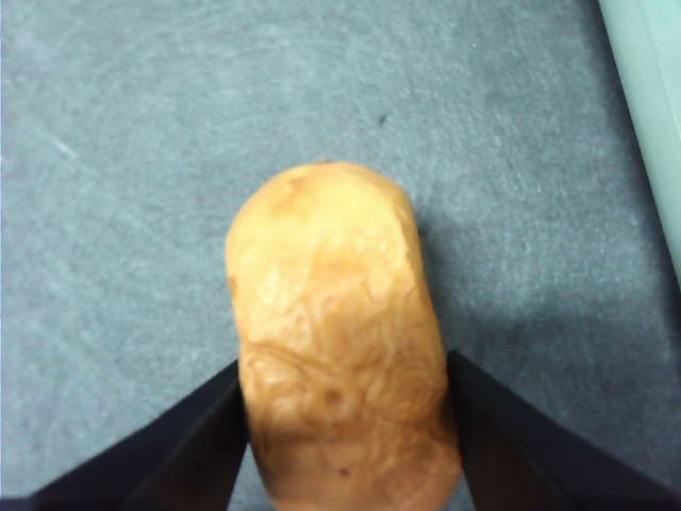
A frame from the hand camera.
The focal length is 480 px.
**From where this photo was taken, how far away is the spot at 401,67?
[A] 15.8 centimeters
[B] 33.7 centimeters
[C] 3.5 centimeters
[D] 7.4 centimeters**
[A] 15.8 centimeters

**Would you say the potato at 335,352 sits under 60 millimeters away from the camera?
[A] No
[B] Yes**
[A] No

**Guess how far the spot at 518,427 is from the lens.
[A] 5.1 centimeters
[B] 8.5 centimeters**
[B] 8.5 centimeters

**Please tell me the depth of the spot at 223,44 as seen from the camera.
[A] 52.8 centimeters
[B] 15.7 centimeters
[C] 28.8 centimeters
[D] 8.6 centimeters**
[B] 15.7 centimeters

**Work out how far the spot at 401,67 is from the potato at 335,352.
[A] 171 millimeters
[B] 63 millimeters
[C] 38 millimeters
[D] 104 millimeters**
[D] 104 millimeters

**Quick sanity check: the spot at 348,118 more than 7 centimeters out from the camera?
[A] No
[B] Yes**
[B] Yes

